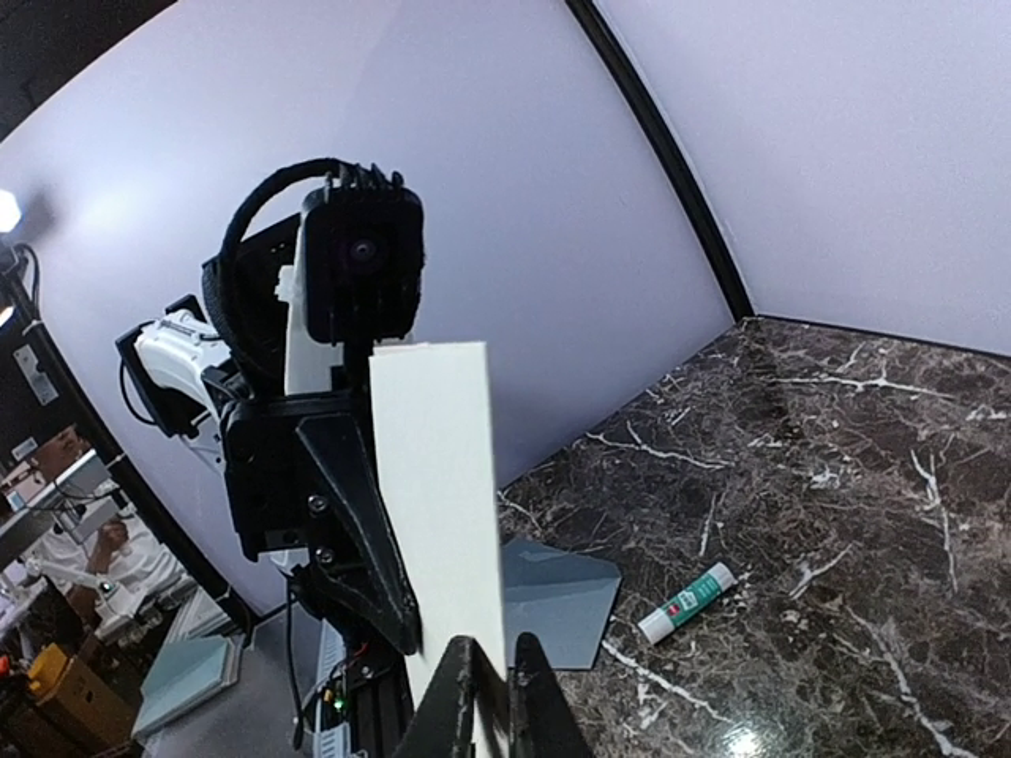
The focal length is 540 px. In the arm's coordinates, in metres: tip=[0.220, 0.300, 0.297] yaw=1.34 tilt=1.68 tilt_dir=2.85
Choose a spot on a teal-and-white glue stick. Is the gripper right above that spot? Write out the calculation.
Teal-and-white glue stick: pixel (717, 580)
Spot straight below the gripper: (492, 655)
Error right in the image: about 0.064 m
Error up in the image: about 0.262 m
Image right, in the arm's axes = (cos(yaw), sin(yaw)) = (cos(1.34), sin(1.34)) = (0.229, 0.973)
Image up, in the arm's axes = (-sin(yaw), cos(yaw)) = (-0.973, 0.229)
Move = error right * image right + error up * image up = 0.064 * (0.229, 0.973) + 0.262 * (-0.973, 0.229) = (-0.240, 0.122) m
Target = tip + move = (0.220, 0.300) + (-0.240, 0.122) = (-0.020, 0.422) m
Distance to move = sqrt((-0.240)^2 + 0.122^2) = 0.269 m
Lined up (within 0.02 m)? 0.269 >= 0.02, so no
